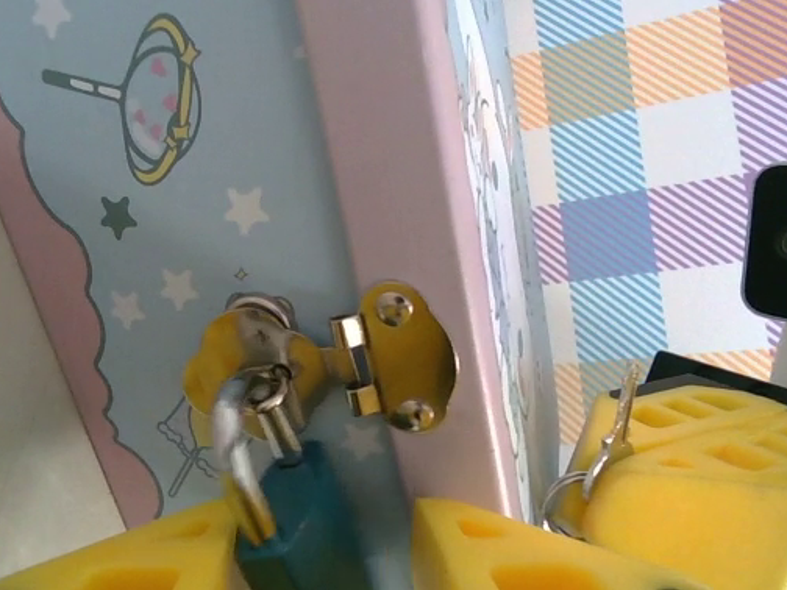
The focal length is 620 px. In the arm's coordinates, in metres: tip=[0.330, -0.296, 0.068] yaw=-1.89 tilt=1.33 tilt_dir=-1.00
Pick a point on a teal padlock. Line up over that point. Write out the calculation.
Teal padlock: pixel (308, 553)
Spot straight below the gripper: (335, 530)
Error right in the image ≈ -0.016 m
Error up in the image ≈ -0.004 m
Image right, in the arm's axes = (cos(yaw), sin(yaw)) = (cos(-1.89), sin(-1.89)) = (-0.314, -0.949)
Image up, in the arm's axes = (-sin(yaw), cos(yaw)) = (0.949, -0.314)
Move = error right × image right + error up × image up = -0.016 × (-0.314, -0.949) + (-0.004) × (0.949, -0.314) = (0.001, 0.016) m
Goal = tip + move = (0.330, -0.296) + (0.001, 0.016) = (0.331, -0.280) m
Distance to move = √(0.001² + 0.016²) = 0.016 m
Lined up before the move (within 0.02 m)? 0.016 < 0.02, so yes
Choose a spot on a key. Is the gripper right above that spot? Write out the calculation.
Key: pixel (622, 431)
Spot straight below the gripper: (335, 530)
Error right in the image ≈ 0.036 m
Error up in the image ≈ 0.017 m
Image right, in the arm's axes = (cos(yaw), sin(yaw)) = (cos(-1.89), sin(-1.89)) = (-0.314, -0.949)
Image up, in the arm's axes = (-sin(yaw), cos(yaw)) = (0.949, -0.314)
Move = error right × image right + error up × image up = 0.036 × (-0.314, -0.949) + 0.017 × (0.949, -0.314) = (0.005, -0.040) m
Goal = tip + move = (0.330, -0.296) + (0.005, -0.040) = (0.335, -0.336) m
Distance to move = √(0.005² + (-0.040)²) = 0.040 m
Lined up (within 0.02 m)? 0.040 ≥ 0.02, so no
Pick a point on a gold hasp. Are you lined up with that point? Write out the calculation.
Gold hasp: pixel (395, 361)
Spot straight below the gripper: (335, 530)
Error right in the image ≈ -0.016 m, after correcting for the viewing angle (in raw pixels, the point is right of the landing spot)
Error up in the image ≈ 0.020 m
Image right, in the arm's axes = (cos(yaw), sin(yaw)) = (cos(-1.89), sin(-1.89)) = (-0.314, -0.949)
Image up, in the arm's axes = (-sin(yaw), cos(yaw)) = (0.949, -0.314)
Move = error right × image right + error up × image up = -0.016 × (-0.314, -0.949) + 0.020 × (0.949, -0.314) = (0.024, 0.009) m
Goal = tip + move = (0.330, -0.296) + (0.024, 0.009) = (0.354, -0.287) m
Distance to move = √(0.024² + 0.009²) = 0.026 m
Lined up (within 0.02 m)? 0.026 ≥ 0.02, so no
